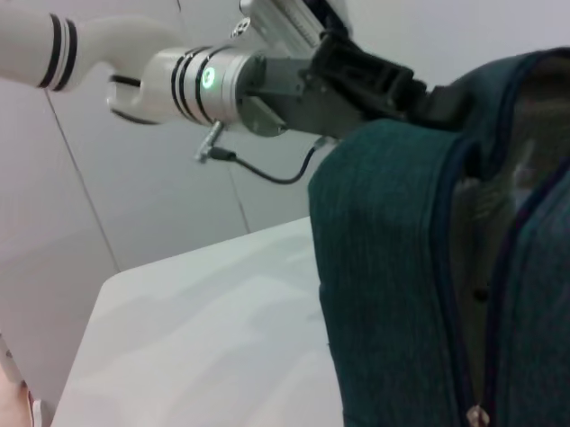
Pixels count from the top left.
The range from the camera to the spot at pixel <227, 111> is 35.5 centimeters.
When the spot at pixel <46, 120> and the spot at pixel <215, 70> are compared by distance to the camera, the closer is the spot at pixel <215, 70>.
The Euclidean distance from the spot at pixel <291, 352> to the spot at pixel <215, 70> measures 21.0 centimeters.
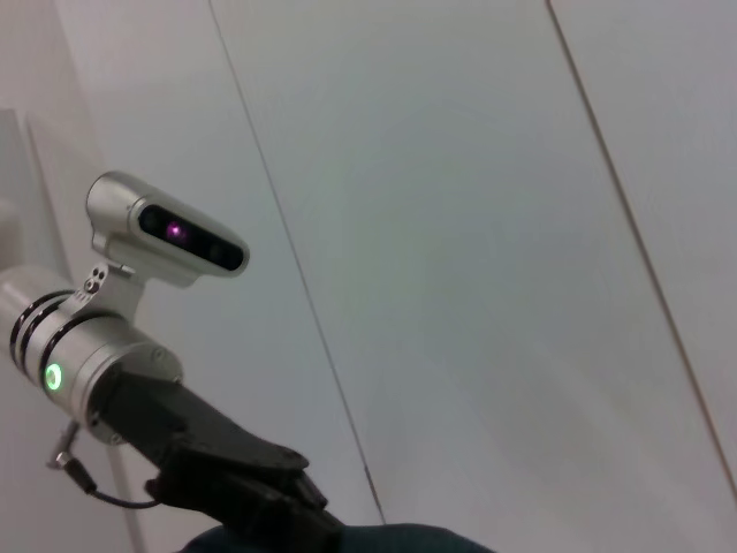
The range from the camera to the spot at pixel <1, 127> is 114.3 centimeters.
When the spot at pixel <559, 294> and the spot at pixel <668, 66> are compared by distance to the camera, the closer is the spot at pixel <668, 66>.
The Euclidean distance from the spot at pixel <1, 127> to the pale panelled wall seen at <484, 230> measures 96.0 centimeters.
